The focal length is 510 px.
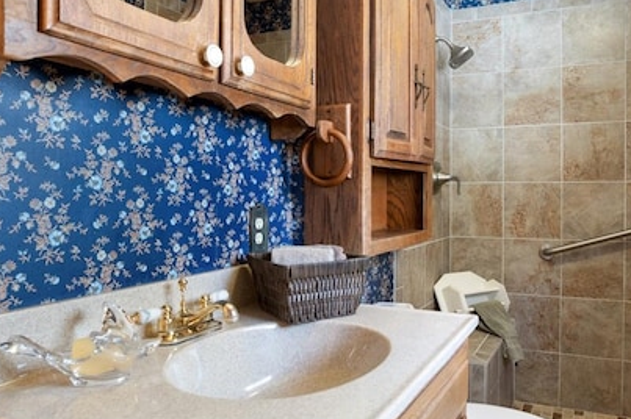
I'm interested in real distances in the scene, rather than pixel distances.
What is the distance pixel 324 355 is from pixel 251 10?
747 millimetres

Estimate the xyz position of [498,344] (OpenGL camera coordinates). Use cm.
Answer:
(84, -62, -224)

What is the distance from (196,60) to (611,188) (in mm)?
2277

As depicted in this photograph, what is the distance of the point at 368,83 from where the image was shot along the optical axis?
1.41m

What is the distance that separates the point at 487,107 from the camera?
107 inches

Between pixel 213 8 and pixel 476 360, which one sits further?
pixel 476 360

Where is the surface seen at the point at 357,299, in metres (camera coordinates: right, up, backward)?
(0.10, -0.22, -1.22)

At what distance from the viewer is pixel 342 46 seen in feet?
4.67

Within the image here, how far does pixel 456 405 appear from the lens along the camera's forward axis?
106 centimetres

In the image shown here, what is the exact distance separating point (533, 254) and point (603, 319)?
47 centimetres

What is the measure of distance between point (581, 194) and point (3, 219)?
250 centimetres

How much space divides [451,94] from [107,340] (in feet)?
7.92

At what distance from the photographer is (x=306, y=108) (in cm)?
126

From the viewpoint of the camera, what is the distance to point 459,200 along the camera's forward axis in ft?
9.19

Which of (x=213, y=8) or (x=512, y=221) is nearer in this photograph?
(x=213, y=8)

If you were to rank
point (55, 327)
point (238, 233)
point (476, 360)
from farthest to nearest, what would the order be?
1. point (476, 360)
2. point (238, 233)
3. point (55, 327)

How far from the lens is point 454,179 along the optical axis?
261cm

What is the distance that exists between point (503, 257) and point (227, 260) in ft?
6.22

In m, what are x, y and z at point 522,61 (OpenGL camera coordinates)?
(1.10, 0.78, -2.64)

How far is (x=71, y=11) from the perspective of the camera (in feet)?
2.35

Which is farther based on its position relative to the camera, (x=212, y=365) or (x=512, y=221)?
(x=512, y=221)

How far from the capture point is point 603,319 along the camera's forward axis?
2455mm

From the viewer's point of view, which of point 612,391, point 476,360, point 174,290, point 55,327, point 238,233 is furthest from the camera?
point 612,391
